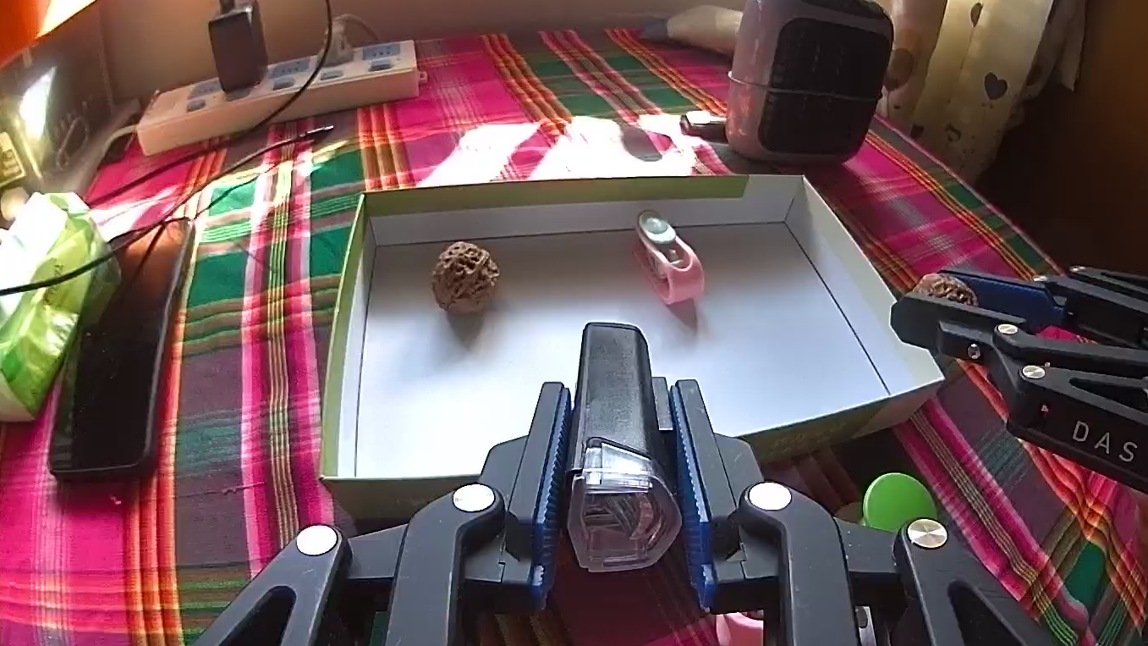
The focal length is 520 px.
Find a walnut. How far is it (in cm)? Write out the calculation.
Pixel: (465, 274)
Edges: (450, 312), (477, 245)
Size in pixels = sqrt((477 - 450)**2 + (312 - 245)**2) = 72 px
Physical size ~ 3.1 cm
Distance from the camera = focal length * physical size / size in pixels = 520 * 3.1 / 72 = 22.4 cm
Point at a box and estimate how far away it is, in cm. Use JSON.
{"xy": [789, 347], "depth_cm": 23.9}
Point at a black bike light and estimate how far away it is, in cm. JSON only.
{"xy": [620, 511], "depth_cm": 8.9}
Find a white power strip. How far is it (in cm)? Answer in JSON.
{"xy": [381, 72], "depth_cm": 35.7}
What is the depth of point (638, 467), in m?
0.088
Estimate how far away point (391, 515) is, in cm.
15.4
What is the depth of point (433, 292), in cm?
21.5
